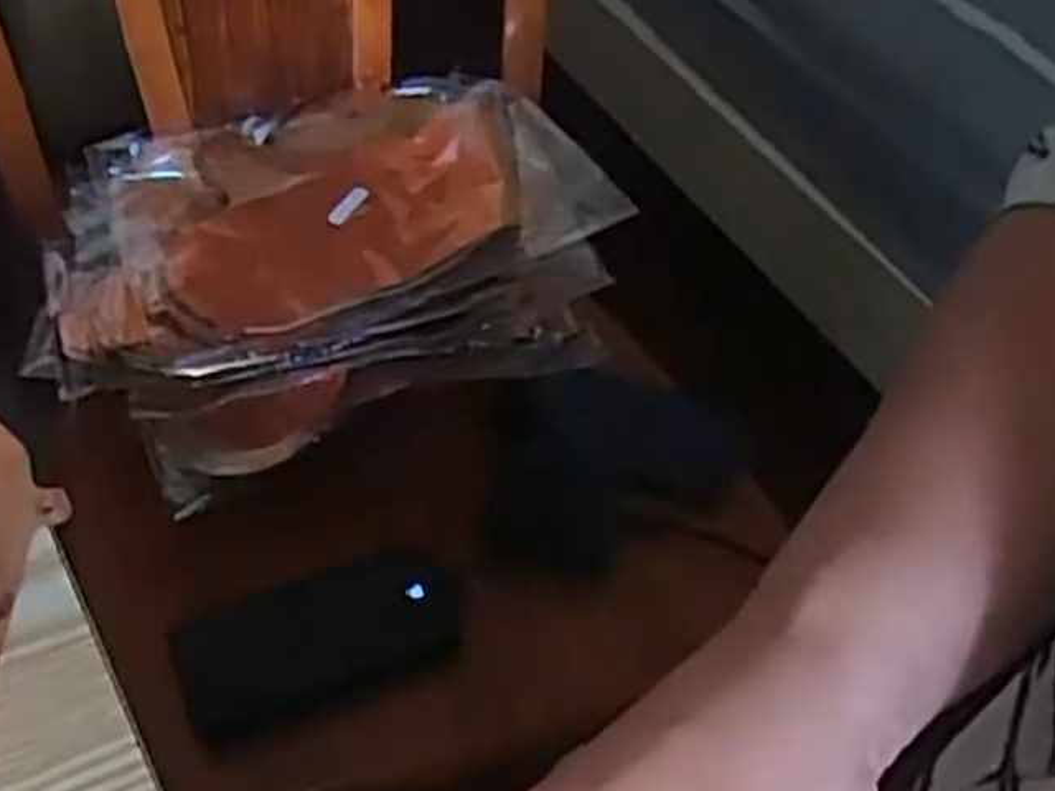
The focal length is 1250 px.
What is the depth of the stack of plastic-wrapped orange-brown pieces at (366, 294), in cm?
78.7
